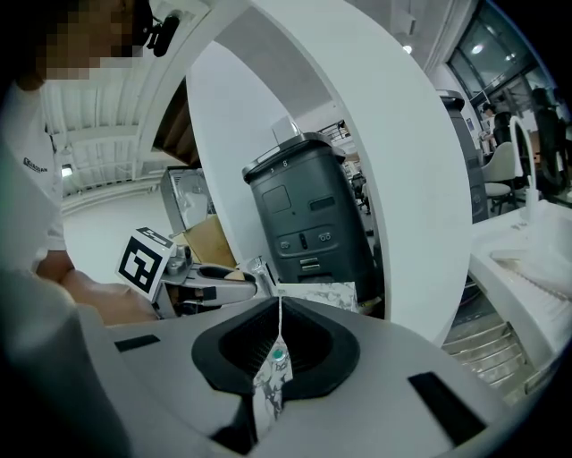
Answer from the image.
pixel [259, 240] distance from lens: 1.025 meters
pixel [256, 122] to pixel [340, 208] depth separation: 0.729 meters
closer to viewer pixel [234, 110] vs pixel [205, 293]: pixel [205, 293]
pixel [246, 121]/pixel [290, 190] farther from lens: pixel [246, 121]
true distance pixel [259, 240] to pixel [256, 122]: 1.395 meters
